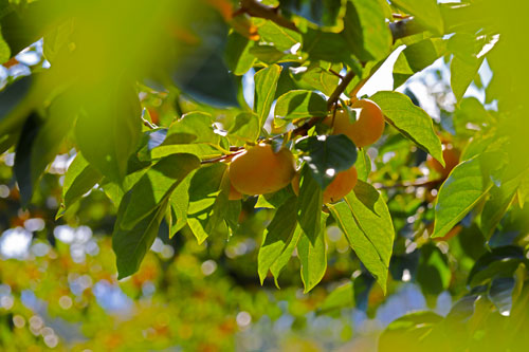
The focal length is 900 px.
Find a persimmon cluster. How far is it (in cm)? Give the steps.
Position in the image: (283, 162)
Endpoints: (230, 189), (383, 124)
Apparent size = √((383 - 230)² + (189 - 124)²) = 166 px
Physical size ≈ 15.4 cm
Distance = focal length × physical size / apparent size = 900 × 15.4 / 166 = 83.5 cm
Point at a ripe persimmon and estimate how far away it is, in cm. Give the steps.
Position in the image: (261, 170)
Endpoints: (230, 177), (293, 164)
Apparent size = √((293 - 230)² + (177 - 164)²) = 64 px
Physical size ≈ 5.9 cm
Distance = focal length × physical size / apparent size = 900 × 5.9 / 64 = 83.0 cm
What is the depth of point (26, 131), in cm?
69.6
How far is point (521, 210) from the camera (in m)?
1.261
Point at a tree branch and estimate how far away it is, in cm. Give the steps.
Position in the image: (340, 89)
Endpoints: (327, 109), (352, 71)
Apparent size = √((352 - 327)² + (109 - 71)²) = 45 px
Physical size ≈ 4.2 cm
Distance = focal length × physical size / apparent size = 900 × 4.2 / 45 = 84.0 cm
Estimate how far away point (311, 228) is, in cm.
80.8
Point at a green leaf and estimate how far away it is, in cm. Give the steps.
Position in the image: (367, 228)
Endpoints: (354, 187), (385, 291)
Apparent size = √((385 - 354)² + (291 - 187)²) = 109 px
Physical size ≈ 10.9 cm
Distance = focal length × physical size / apparent size = 900 × 10.9 / 109 = 90.0 cm
